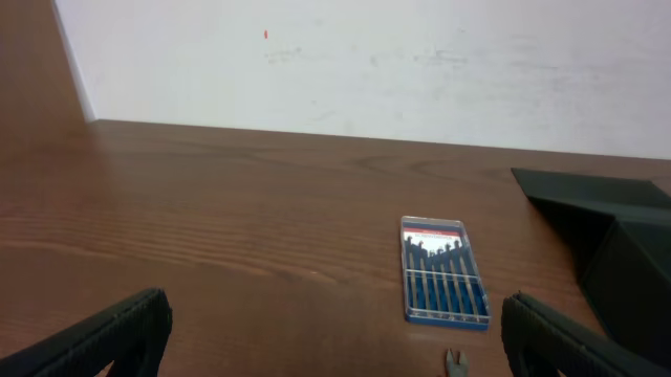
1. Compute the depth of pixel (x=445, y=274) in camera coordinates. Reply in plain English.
The depth of pixel (x=445, y=274) is 31.6 centimetres.
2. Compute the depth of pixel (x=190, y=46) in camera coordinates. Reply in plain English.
The depth of pixel (x=190, y=46) is 57.0 centimetres.
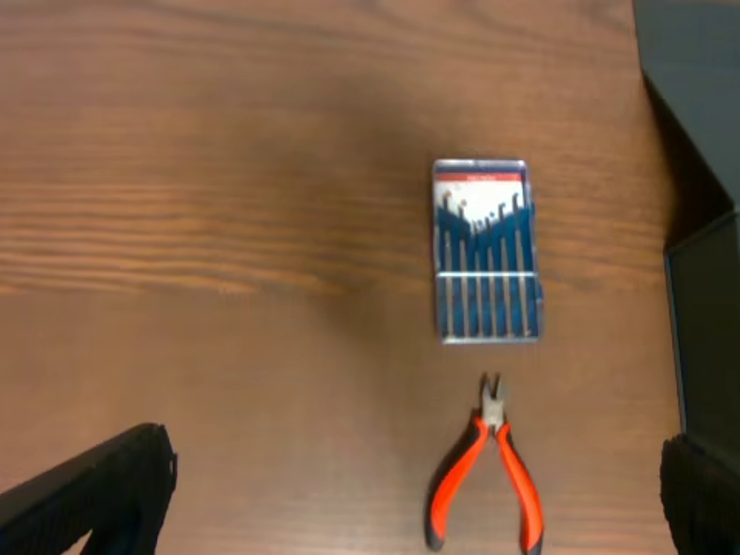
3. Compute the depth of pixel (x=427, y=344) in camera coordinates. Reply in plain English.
The depth of pixel (x=427, y=344) is 33.6 centimetres.
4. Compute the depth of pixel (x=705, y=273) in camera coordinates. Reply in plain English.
The depth of pixel (x=705, y=273) is 29.4 centimetres.
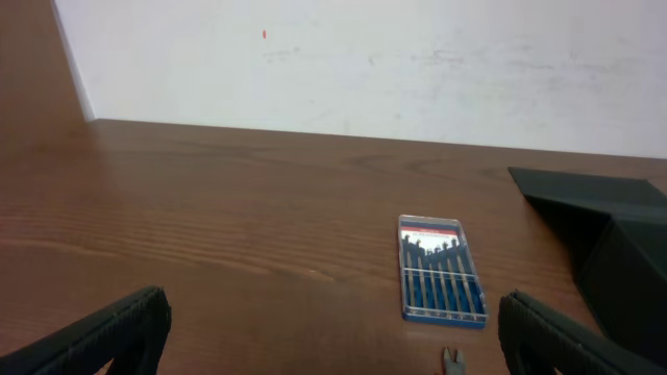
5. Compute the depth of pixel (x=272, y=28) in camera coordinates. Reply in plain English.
The depth of pixel (x=272, y=28) is 53.6 centimetres.
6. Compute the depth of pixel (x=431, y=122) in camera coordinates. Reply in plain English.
The depth of pixel (x=431, y=122) is 57.9 centimetres.
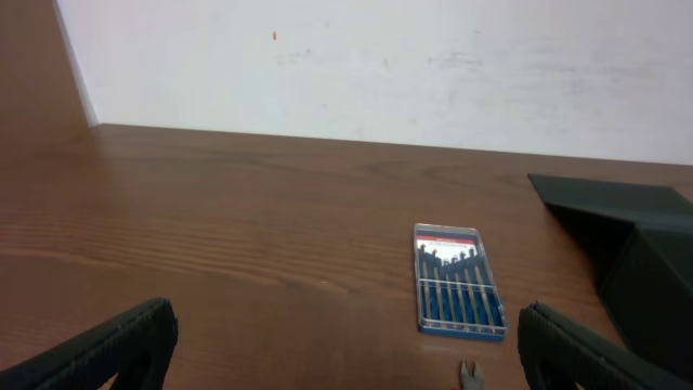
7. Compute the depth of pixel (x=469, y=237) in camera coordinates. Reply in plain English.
The depth of pixel (x=469, y=237) is 38.3 centimetres.
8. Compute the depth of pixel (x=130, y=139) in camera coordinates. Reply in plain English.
The depth of pixel (x=130, y=139) is 61.7 centimetres.
